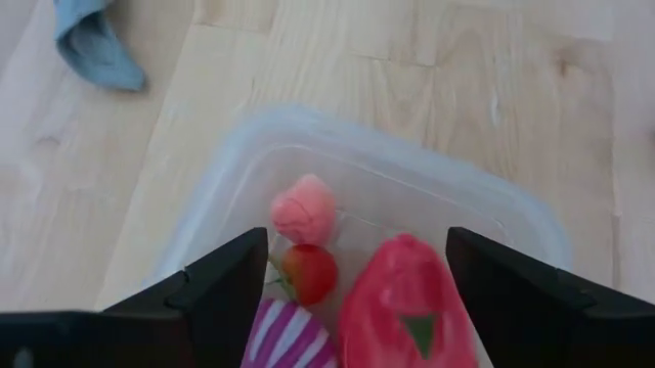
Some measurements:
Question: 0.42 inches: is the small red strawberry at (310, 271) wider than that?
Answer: yes

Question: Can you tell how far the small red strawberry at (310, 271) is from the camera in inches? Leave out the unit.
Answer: 5.3

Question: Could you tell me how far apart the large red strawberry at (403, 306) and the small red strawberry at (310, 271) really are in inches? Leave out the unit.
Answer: 1.5

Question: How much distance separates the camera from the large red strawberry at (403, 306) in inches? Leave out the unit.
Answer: 4.7

